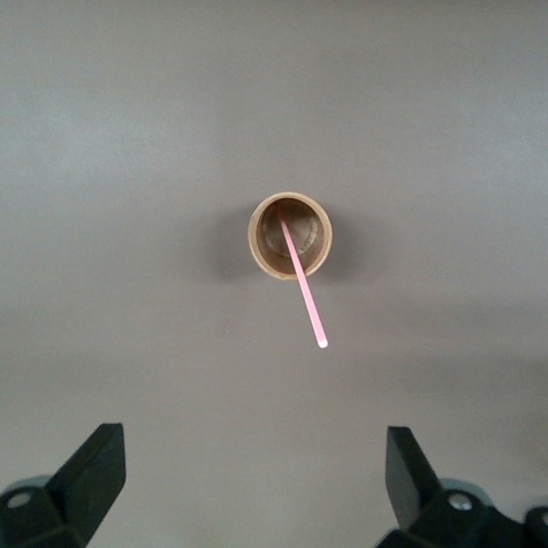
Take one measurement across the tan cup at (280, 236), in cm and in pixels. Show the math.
True size ≈ 8.0 cm
Edges: (248, 236), (332, 236)
Apparent size = 332 − 248 = 84 px
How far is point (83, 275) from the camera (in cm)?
55.3
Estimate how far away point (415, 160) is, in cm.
52.9
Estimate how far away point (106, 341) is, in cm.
56.7
